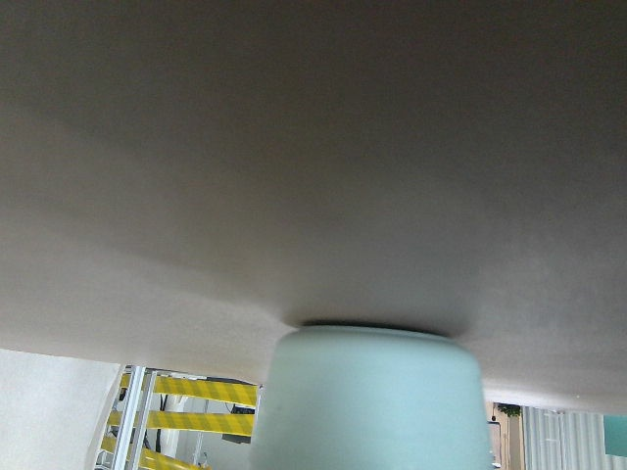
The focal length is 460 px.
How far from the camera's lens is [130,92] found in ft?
0.112

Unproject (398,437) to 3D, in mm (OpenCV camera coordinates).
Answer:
(19, 45, 102)

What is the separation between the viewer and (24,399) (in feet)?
3.879

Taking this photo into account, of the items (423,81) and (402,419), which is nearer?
(423,81)

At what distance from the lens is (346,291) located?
0.289ft

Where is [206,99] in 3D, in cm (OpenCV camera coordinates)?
(-0.8, -1.0, 3.4)

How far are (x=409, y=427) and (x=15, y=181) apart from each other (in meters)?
0.090

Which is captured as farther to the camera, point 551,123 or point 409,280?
point 409,280

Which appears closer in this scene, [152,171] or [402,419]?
[152,171]

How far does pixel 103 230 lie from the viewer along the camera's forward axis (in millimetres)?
68

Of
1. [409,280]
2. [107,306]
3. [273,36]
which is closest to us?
[273,36]

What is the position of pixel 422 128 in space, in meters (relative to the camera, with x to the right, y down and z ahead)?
(0.008, -0.008, 0.035)

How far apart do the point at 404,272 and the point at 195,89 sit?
0.159 feet

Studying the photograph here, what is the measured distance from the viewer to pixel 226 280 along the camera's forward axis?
0.091 meters

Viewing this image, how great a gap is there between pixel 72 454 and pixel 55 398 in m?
0.166

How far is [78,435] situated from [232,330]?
1.353 metres

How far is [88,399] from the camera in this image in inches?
50.35

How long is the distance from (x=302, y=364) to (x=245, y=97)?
91 millimetres

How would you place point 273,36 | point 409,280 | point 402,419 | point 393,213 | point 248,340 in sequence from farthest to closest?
point 248,340 → point 402,419 → point 409,280 → point 393,213 → point 273,36

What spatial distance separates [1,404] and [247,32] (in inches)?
56.74

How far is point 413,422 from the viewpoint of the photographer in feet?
0.341

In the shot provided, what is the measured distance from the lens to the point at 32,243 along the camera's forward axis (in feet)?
0.260

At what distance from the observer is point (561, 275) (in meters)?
0.065
